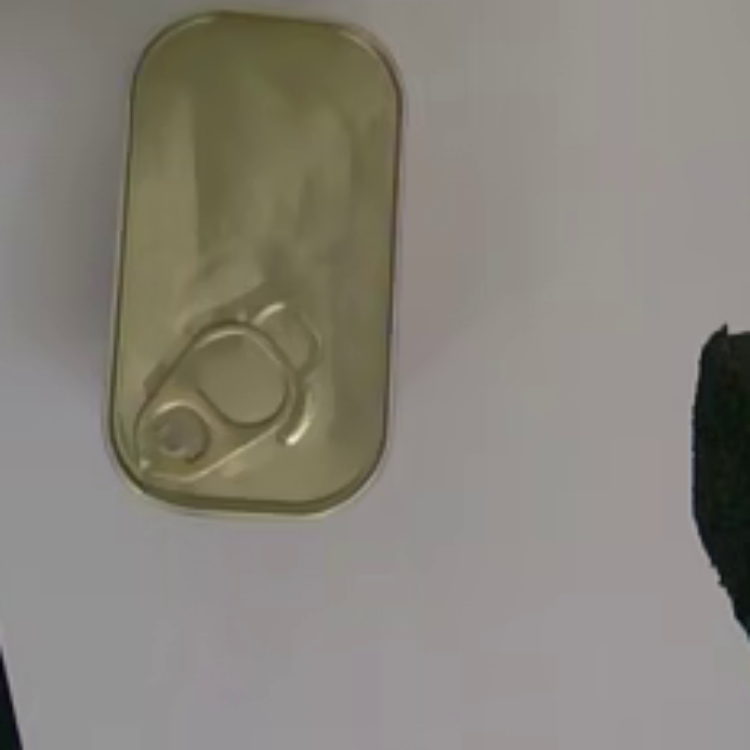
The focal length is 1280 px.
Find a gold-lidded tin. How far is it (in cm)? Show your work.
Location: (254, 316)
Edges: (240, 512), (277, 17)
Span in the image = √((277 - 240)² + (512 - 17)²) = 496 px
Physical span ≈ 9.9 cm
Depth = focal length · physical span / span in the image = 1280 · 9.9 / 496 = 25.5 cm
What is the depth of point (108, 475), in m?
0.291
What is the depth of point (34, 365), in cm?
29.2
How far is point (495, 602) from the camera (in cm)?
29.9
